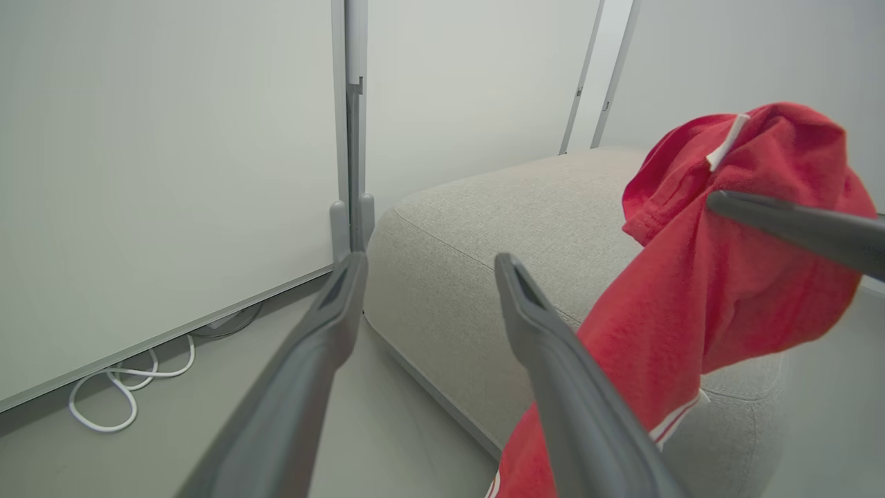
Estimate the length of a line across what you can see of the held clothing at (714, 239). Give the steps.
Physical span: about 12.4 cm
Edge pixels: (652, 149), (789, 347)
Span in pixels = sqrt((789 - 652)^2 + (347 - 149)^2) = 241 px
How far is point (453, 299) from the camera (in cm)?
42.0
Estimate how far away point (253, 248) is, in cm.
64.3
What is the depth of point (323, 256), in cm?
77.9
